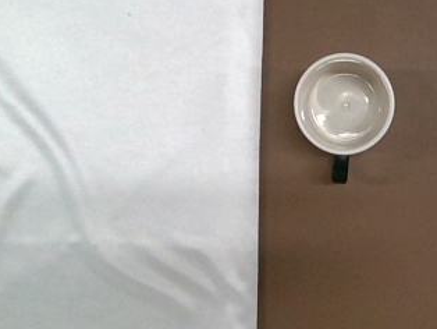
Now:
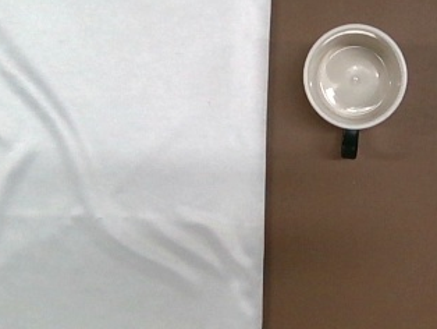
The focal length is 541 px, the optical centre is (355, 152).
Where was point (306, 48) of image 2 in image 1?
[297, 76]
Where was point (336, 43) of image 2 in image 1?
[325, 71]
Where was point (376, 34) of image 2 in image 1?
[364, 62]
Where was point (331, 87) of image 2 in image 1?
[322, 113]
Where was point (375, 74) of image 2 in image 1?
[364, 100]
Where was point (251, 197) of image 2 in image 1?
[245, 222]
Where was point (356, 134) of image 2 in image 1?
[347, 159]
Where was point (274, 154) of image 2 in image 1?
[267, 179]
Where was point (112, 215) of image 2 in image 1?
[108, 241]
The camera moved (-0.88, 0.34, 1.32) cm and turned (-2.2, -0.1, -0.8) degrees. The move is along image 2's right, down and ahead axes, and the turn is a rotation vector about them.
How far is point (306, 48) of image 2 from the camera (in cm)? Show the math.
Same point in image 1: (297, 76)
Lens distortion: small
Without the rotation = (297, 76) rotated by (2.2, 0.1, 0.8) degrees = (299, 54)
Parallax in x = 299 - 306 = -7 px, too small to triangulate
Depth ~ 57.2 cm
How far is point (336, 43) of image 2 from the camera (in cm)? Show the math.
Same point in image 1: (325, 71)
Lens distortion: small
Without the rotation = (325, 71) rotated by (2.2, 0.1, 0.8) degrees = (327, 49)
Parallax in x = 327 - 336 = -9 px, too small to triangulate
Depth ~ 54.1 cm
